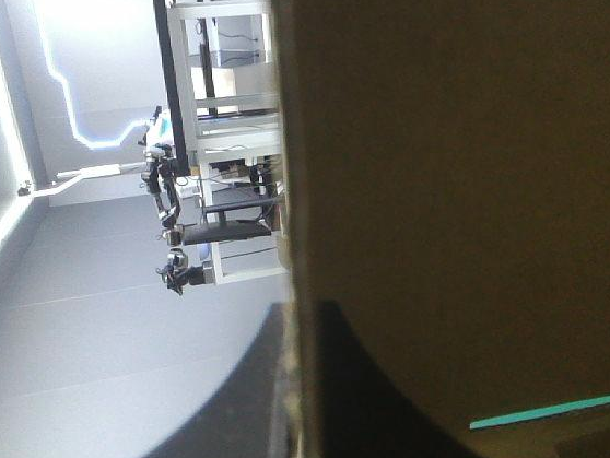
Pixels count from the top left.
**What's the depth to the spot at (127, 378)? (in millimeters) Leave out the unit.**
2901

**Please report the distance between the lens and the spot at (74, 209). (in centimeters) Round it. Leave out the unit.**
459

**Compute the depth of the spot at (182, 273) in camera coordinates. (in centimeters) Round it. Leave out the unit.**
261

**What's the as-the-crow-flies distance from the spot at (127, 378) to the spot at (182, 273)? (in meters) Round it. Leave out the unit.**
0.72

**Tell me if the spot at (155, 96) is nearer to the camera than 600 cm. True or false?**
True.

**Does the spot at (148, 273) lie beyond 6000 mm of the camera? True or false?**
False.

